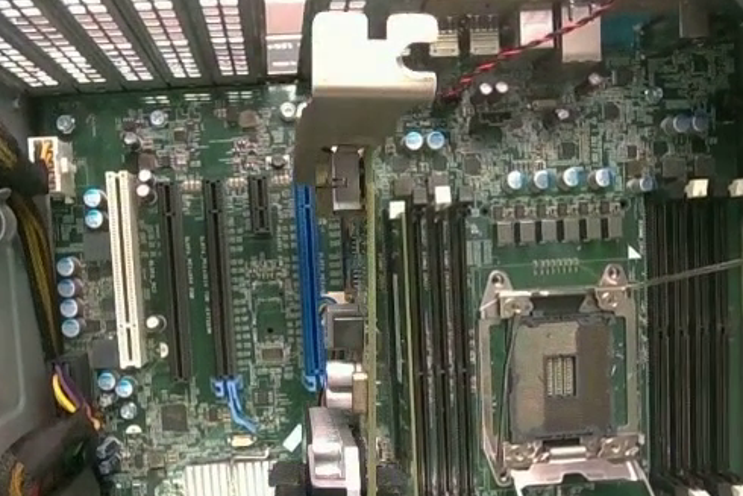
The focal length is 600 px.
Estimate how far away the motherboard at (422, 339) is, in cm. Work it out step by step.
Real size: about 30.5 cm
Edges: (90, 363), (736, 318)
Size in pixels = sqrt((736 - 90)^2 + (363 - 318)^2) = 648 px
Depth = focal length * real size / size in pixels = 600 * 30.5 / 648 = 28.2 cm
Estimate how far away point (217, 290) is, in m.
0.272
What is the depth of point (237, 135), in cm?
27.1
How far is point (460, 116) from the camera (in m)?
0.273
